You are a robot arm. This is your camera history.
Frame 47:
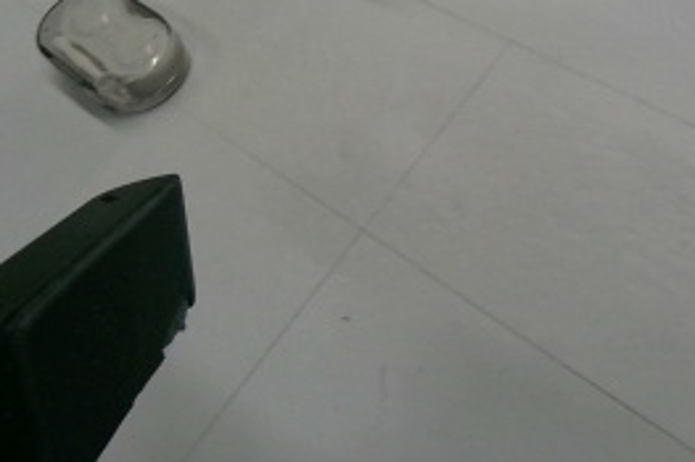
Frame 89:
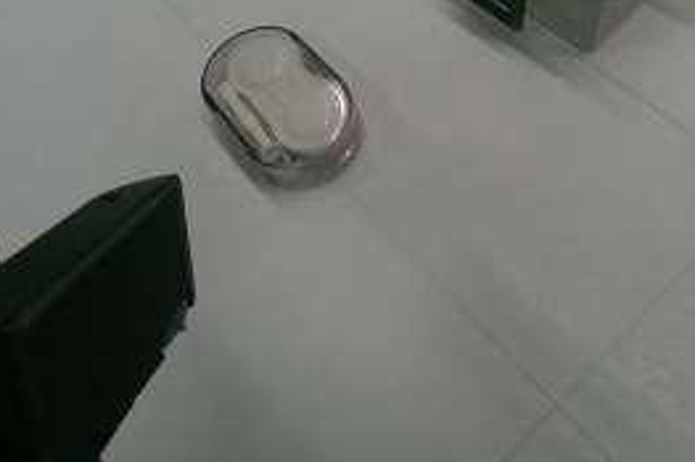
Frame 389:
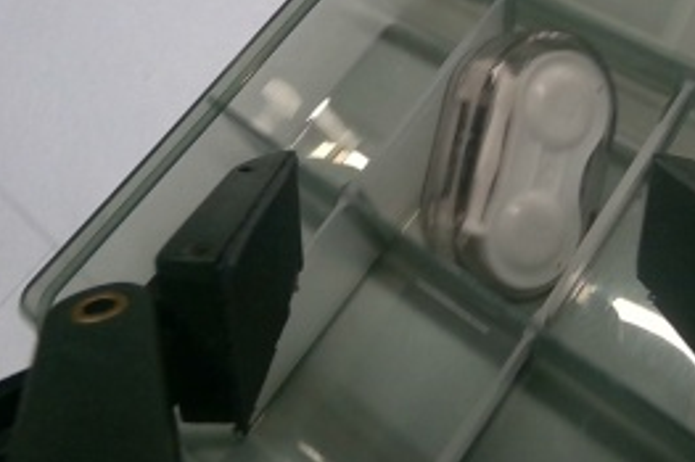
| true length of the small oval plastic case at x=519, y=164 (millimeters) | 60 |
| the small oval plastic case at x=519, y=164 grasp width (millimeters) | 42 |
